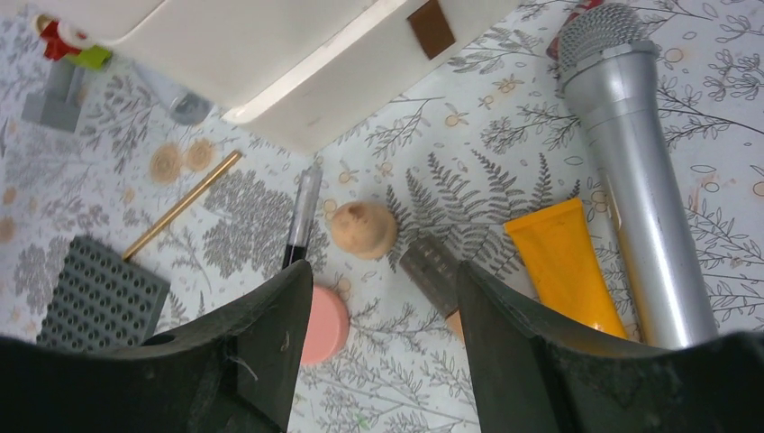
Setting something down next to the grey studded baseplate but not between the grey studded baseplate and the orange tube, which side of the grey studded baseplate should it go, right or left? left
Moving from the grey studded baseplate to the orange tube, does the horizontal pixel coordinate increase? yes
Does the orange tube miss out on being the less distant of it and the grey studded baseplate from the lens? no
Which statement about distance from the camera is false: the grey studded baseplate is nearer or the orange tube is nearer? the grey studded baseplate is nearer
